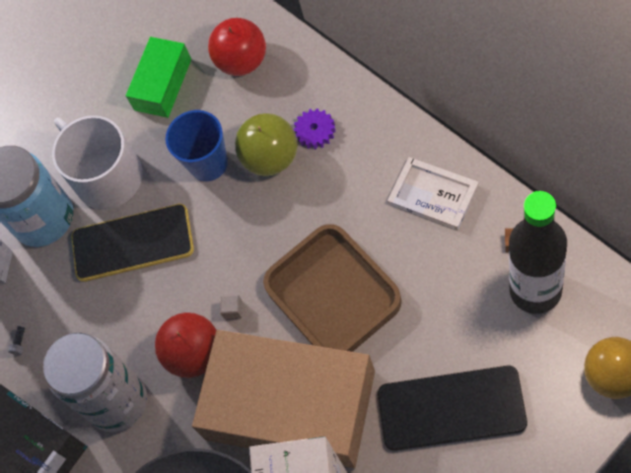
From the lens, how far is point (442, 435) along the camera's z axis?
1304mm

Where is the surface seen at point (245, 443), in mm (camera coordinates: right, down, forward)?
(-78, 230, 1319)

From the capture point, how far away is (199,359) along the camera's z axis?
1333 mm

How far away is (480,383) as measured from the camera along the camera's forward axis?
132.0cm

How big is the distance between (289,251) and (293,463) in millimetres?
336

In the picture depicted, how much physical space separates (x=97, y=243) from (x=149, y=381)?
0.191m

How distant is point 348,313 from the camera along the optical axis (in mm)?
1382

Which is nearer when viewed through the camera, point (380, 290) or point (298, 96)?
point (380, 290)

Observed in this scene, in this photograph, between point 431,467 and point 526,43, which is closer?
point 431,467

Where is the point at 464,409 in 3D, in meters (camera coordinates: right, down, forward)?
(0.164, 0.191, 1.312)

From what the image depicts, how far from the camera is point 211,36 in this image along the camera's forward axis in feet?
4.913

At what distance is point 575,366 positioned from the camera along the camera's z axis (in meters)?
1.320

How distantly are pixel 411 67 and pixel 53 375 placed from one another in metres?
1.076

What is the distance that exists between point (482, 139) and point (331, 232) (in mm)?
782

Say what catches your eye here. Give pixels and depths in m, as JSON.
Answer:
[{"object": "bolt", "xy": [17, 342], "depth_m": 1.423}, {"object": "tray", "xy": [332, 290], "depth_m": 1.396}]

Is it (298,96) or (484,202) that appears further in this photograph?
(298,96)

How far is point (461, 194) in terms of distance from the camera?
4.657 ft

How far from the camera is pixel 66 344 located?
4.130 ft
